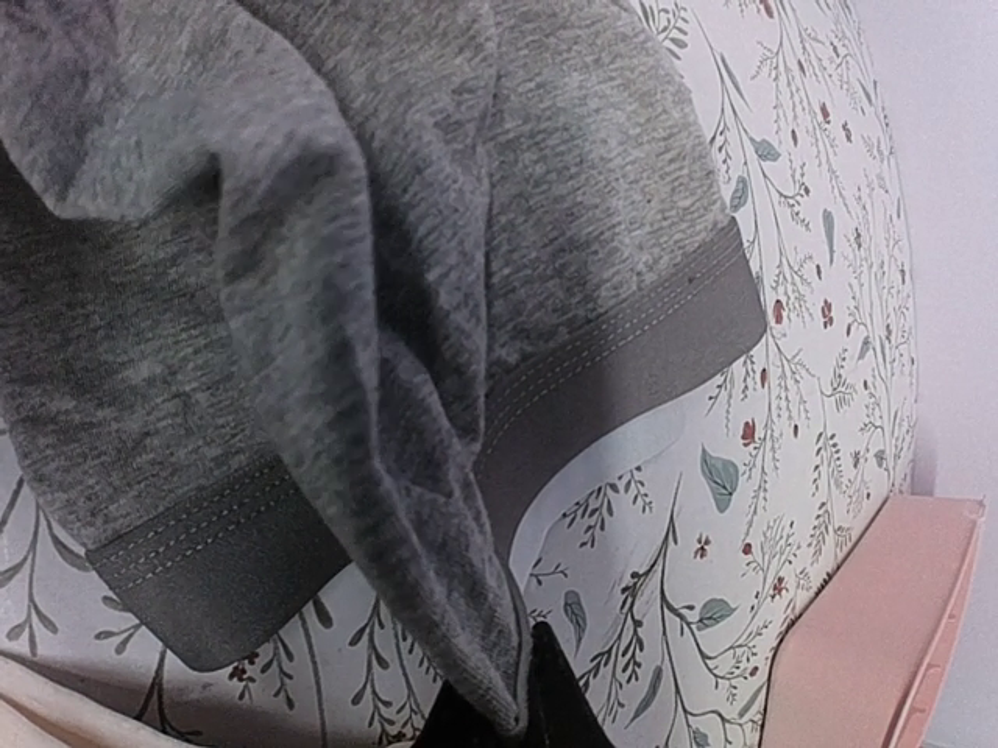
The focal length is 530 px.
Operator: If the gripper slid straight sideways into the darker grey waistband near column 226, row 564, which side of the darker grey waistband near column 226, row 564, as the camera sees it, would not take the hit, right or left?
Robot: left
Operator: In a left-right flipped copy of this image, is the gripper to the right or left of the darker grey waistband near column 226, row 564?
Robot: left
